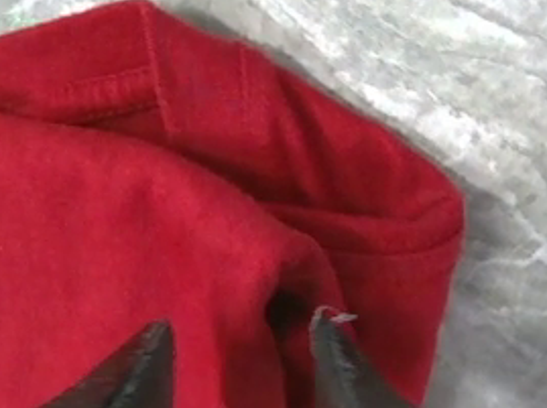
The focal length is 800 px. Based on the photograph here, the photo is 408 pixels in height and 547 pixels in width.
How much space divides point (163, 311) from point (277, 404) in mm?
35

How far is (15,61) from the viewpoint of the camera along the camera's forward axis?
198 millimetres

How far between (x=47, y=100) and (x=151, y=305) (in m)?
0.06

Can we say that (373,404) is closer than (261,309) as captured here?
Yes

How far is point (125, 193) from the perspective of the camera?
0.17m

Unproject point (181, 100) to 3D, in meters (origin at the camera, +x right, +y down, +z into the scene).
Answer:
(-0.019, -0.021, 0.167)

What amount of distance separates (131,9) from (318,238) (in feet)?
0.22

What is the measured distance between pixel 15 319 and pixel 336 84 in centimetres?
10.0

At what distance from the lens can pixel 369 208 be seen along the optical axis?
164mm

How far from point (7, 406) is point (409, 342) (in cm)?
11.3

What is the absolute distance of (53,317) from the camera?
0.19 meters

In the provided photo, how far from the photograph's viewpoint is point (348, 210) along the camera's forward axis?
16.5 cm

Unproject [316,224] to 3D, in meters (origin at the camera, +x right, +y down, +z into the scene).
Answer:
(0.008, 0.004, 0.159)

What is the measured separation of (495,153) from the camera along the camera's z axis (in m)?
0.16

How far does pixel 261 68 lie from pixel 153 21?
0.95 inches

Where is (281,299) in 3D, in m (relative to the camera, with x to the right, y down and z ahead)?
(0.002, 0.018, 0.152)

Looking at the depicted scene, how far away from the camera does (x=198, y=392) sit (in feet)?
0.56

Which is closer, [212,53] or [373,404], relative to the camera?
[373,404]

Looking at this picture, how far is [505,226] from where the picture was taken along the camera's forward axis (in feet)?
0.53

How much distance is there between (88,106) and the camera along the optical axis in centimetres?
19.3

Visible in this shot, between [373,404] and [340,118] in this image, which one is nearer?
[373,404]
